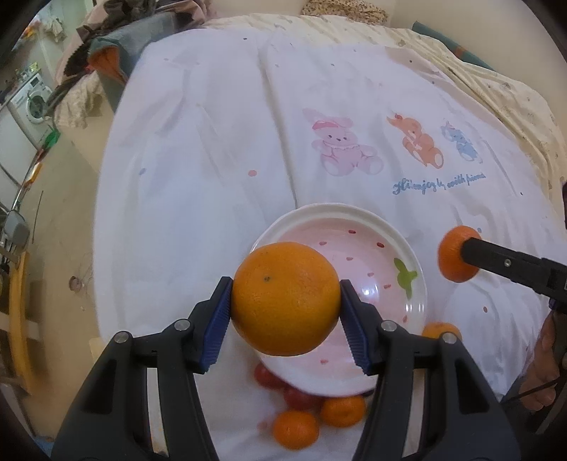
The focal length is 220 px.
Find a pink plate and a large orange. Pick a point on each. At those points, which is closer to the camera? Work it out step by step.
Pink plate: at (367, 251), depth ≈ 24.0 cm
Large orange: at (286, 288), depth ≈ 9.5 cm
Depths: 9.5 < 24.0
Closer: large orange
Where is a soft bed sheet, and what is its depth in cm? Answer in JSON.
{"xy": [237, 127], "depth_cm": 30.0}
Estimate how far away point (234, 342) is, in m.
0.18
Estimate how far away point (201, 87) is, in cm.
33.5
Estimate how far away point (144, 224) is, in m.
0.20
